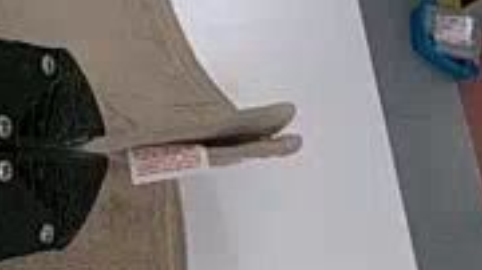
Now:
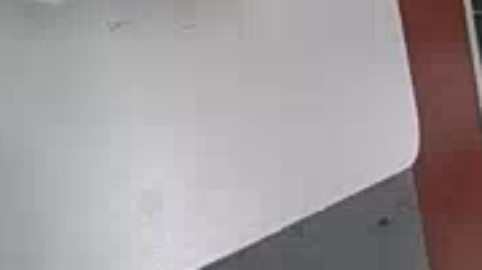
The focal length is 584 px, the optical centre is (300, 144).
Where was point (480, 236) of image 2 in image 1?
out of view
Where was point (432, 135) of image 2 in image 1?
out of view
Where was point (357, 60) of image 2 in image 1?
out of view
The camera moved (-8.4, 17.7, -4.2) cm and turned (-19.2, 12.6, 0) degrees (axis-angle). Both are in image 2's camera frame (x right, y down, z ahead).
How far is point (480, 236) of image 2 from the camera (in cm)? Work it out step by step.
Match in image 1: out of view, so can't triangulate
Depth by eye ≈ 282.5 cm
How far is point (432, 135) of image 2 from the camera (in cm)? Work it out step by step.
Match in image 1: out of view, so can't triangulate
Depth by eye ≈ 247.1 cm
